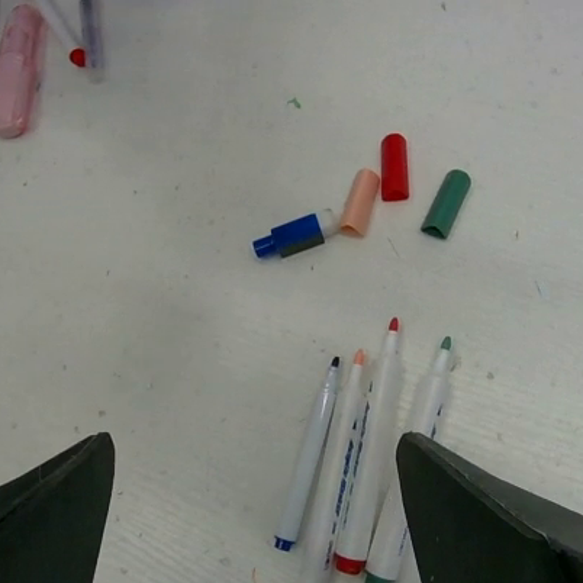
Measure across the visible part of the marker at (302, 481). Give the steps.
True size ≈ 8.8 cm
Edges: (283, 550), (337, 357)
Size in pixels = sqrt((337 - 283)^2 + (550 - 357)^2) = 200 px
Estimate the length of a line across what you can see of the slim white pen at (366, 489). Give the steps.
True size ≈ 10.6 cm
Edges: (349, 574), (400, 334)
Size in pixels = sqrt((400 - 349)^2 + (574 - 334)^2) = 245 px
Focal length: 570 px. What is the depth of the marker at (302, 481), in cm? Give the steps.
Depth = focal length * true size / size in pixels = 570 * 8.8 / 200 = 25.1 cm
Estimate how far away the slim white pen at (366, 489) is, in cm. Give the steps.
Depth = focal length * true size / size in pixels = 570 * 10.6 / 245 = 24.7 cm
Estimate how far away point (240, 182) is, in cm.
29.4
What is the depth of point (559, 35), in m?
0.271
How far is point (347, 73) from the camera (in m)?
0.293
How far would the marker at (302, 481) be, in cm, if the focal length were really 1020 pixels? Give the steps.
Depth = focal length * true size / size in pixels = 1020 * 8.8 / 200 = 44.9 cm
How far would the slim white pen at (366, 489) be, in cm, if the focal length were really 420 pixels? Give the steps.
Depth = focal length * true size / size in pixels = 420 * 10.6 / 245 = 18.2 cm
